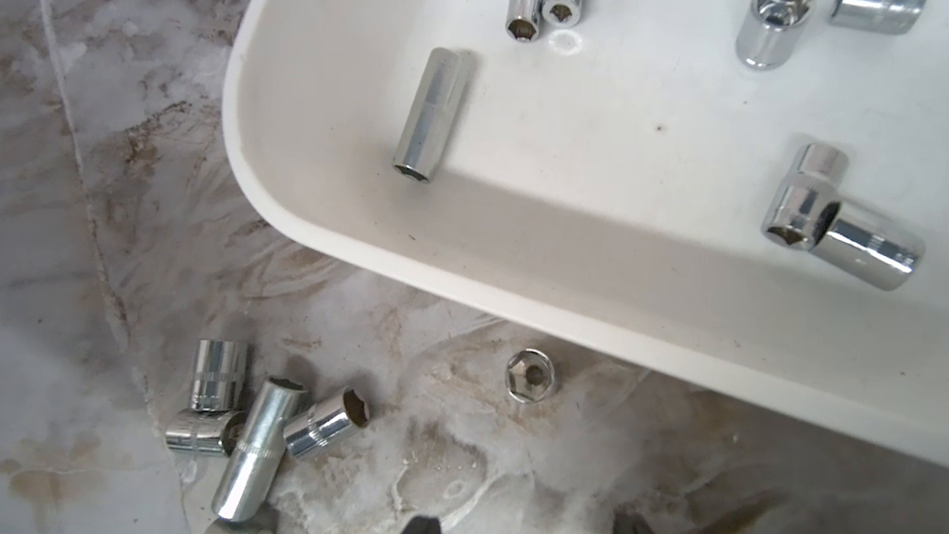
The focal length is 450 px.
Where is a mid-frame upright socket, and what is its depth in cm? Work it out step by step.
Location: (529, 377)
Edge pixels: (505, 377), (556, 374)
Span in pixels = sqrt((556 - 505)**2 + (377 - 374)**2) = 51 px
Real span ~ 1.9 cm
Distance from the camera = focal length * real span / span in pixels = 450 * 1.9 / 51 = 16.8 cm
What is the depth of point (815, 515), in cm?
14.1
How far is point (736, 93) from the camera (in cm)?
16.7
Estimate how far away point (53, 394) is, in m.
0.208
